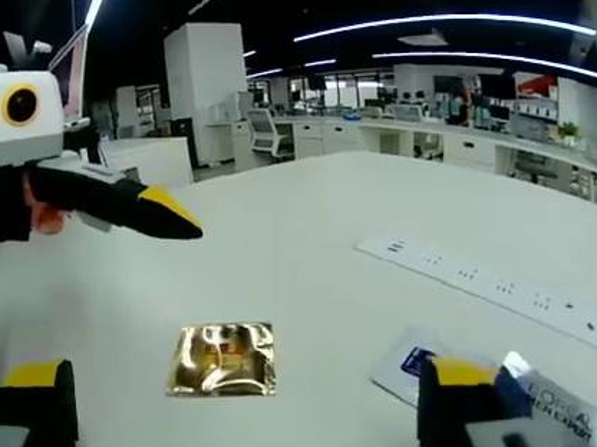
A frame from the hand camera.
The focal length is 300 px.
The surface at (141, 434) — depth in m?
0.112
In terms of distance from the camera, does the surface at (320, 214) exceed the surface at (426, 90)?
no
If you measured from the camera, would the surface at (121, 2) or the surface at (276, 181) be closer?
surface at (276, 181)
Tell me the distance from the viewpoint to the surface at (59, 323). Answer in m.
0.186
What's the depth of the surface at (164, 258) in this frame in m?
0.301
